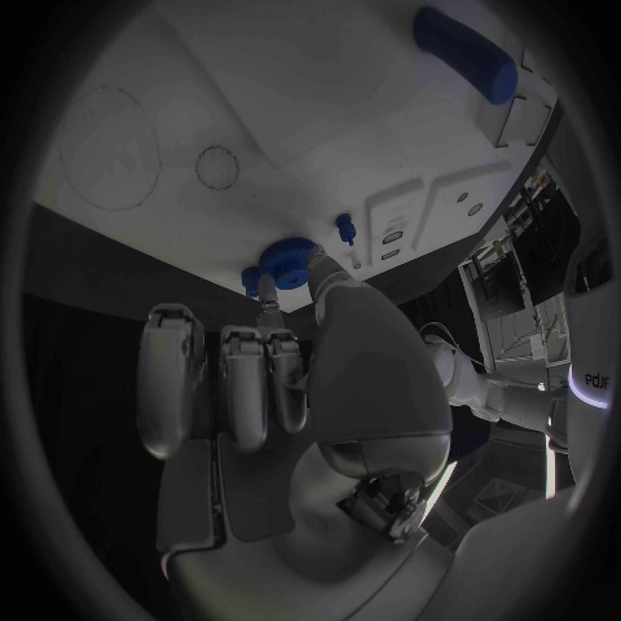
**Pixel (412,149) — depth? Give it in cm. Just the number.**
8

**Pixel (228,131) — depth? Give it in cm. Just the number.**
6

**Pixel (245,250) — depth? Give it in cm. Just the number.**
14

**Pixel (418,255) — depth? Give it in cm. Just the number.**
25

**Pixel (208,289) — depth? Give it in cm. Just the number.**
18

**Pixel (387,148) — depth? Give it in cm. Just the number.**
8

